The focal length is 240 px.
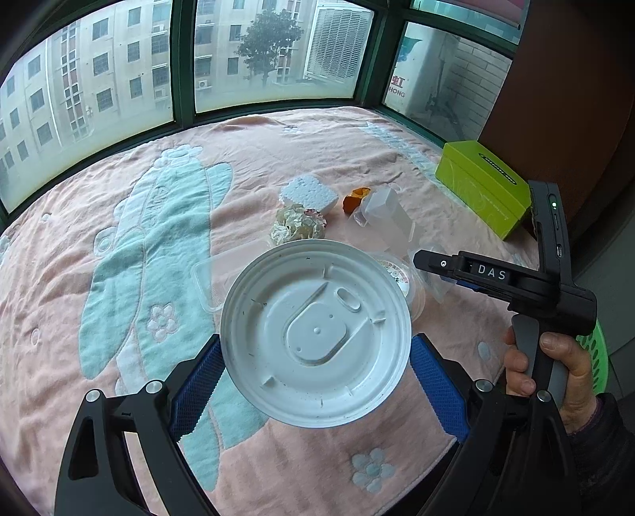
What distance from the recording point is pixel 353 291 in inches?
4.97

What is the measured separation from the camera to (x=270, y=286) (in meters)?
0.125

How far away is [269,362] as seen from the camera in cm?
11.2

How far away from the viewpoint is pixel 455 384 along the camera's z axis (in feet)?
0.231

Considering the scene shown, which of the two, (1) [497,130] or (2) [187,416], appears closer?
(2) [187,416]

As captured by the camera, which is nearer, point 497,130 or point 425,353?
point 425,353

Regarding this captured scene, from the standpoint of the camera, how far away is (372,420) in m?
0.178

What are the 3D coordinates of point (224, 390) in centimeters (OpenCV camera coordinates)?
(-7.8, 10.1, 17.7)

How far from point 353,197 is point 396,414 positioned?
0.829ft

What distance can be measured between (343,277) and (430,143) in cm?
70.3

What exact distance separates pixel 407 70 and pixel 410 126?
1.248ft

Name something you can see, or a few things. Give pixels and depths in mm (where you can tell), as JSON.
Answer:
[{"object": "white lid", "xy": [316, 334], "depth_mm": 118}, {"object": "clear tray", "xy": [210, 278]}]

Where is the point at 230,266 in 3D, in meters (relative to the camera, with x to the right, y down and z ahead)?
(-0.093, -0.004, 0.251)

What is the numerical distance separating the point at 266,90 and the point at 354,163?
1.293 feet

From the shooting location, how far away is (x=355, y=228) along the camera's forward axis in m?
0.315

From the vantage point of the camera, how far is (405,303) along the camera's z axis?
11.5 cm

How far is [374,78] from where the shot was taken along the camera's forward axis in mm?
638

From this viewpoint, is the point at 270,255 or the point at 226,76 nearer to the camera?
the point at 270,255
